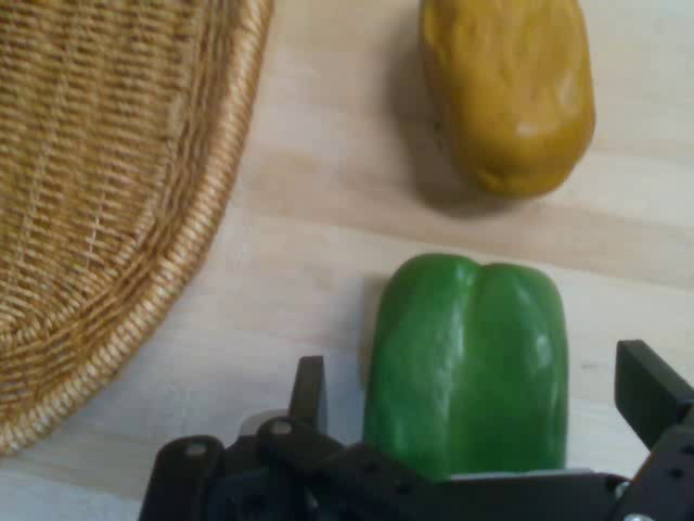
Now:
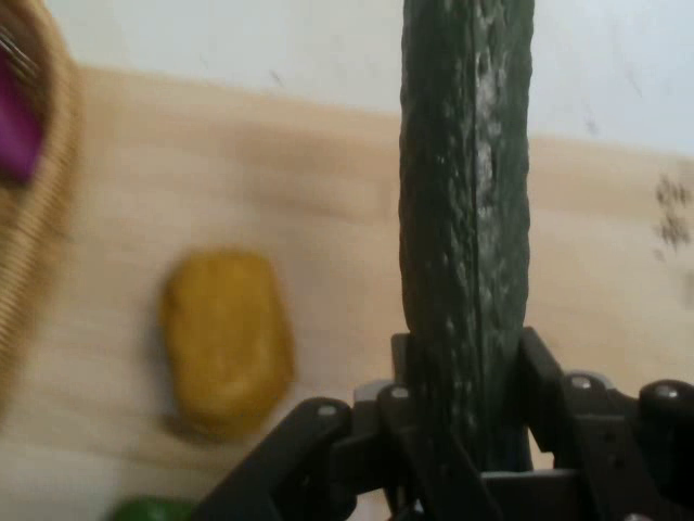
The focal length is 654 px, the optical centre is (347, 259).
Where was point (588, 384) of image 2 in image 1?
out of view
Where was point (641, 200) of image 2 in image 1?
out of view
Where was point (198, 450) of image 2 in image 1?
[459, 222]
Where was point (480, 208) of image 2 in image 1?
out of view
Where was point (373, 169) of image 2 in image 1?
out of view
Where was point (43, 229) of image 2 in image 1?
out of view
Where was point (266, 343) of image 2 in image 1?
[579, 60]
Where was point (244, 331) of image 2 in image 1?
[549, 44]
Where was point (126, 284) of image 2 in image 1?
[352, 23]
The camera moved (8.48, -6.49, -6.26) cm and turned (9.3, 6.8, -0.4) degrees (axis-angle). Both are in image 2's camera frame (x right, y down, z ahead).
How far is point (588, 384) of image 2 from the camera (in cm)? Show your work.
Match in image 1: out of view, so can't triangulate
Estimated depth ≈ 13.9 cm
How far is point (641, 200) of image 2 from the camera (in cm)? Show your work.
Match in image 1: out of view, so can't triangulate
Estimated depth ≈ 37.1 cm
